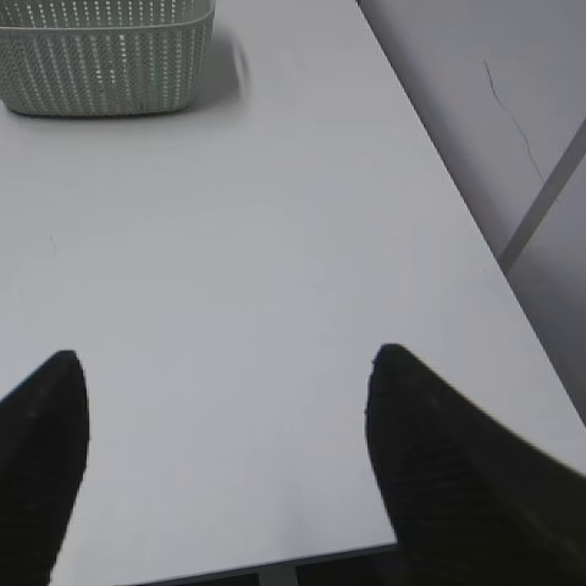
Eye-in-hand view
What's the left-right separation from the fingertips to the pale green basket near [55, 57]?
Answer:
left: 0.125 m
What vertical correction in the tool frame aligns the tool tip with the pale green basket near [55, 57]?
Answer:
up: 0.032 m
would 0.8 m of forward travel leave the gripper short of the pale green basket near [55, 57]
Write 1 for yes and 0 for no.
Answer:
0
